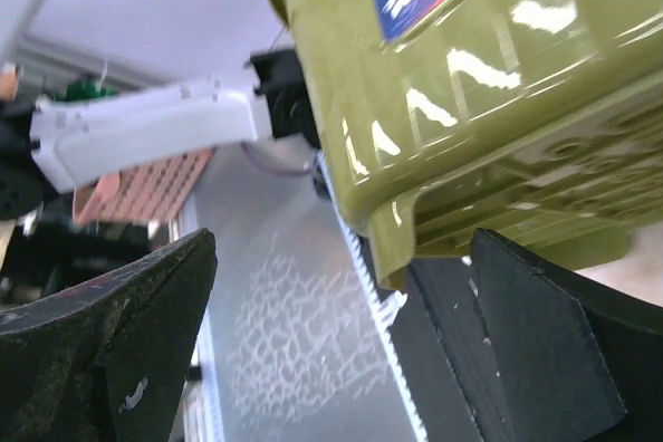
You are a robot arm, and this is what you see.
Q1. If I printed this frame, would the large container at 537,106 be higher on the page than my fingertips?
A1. Yes.

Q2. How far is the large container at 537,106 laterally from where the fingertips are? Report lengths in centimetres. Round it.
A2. 5 centimeters to the right, approximately.

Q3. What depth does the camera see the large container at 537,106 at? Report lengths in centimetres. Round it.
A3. It's roughly 12 centimeters from the lens.

